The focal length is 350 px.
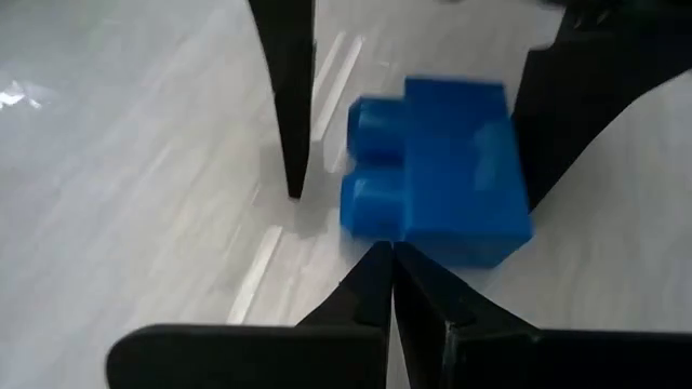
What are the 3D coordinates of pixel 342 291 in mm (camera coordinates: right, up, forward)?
(-1, -19, 72)

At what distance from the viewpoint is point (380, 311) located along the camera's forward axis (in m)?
0.063

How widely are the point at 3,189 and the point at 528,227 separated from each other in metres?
0.189

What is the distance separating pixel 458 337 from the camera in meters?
0.055

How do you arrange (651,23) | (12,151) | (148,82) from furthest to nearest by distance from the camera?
(148,82)
(12,151)
(651,23)

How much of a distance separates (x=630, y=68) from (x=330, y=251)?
0.371 feet

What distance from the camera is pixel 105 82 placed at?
0.165 metres

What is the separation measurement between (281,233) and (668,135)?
18.9cm

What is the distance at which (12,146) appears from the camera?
0.144 m

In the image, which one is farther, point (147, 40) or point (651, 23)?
point (147, 40)

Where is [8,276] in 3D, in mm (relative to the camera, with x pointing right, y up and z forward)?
(-116, -27, 118)

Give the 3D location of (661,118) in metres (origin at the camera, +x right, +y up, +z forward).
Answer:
(0.155, 0.040, 0.173)

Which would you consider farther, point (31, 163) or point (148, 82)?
point (148, 82)

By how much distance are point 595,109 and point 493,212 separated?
0.052 m

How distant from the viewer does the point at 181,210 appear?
134 millimetres

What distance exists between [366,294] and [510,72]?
0.537 feet

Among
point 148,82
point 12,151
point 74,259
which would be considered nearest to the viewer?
point 74,259

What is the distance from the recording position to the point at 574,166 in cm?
15.5

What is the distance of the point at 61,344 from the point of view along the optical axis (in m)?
0.109

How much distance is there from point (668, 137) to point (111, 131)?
0.845 ft

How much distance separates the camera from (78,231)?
0.418ft

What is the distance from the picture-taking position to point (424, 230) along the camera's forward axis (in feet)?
0.335
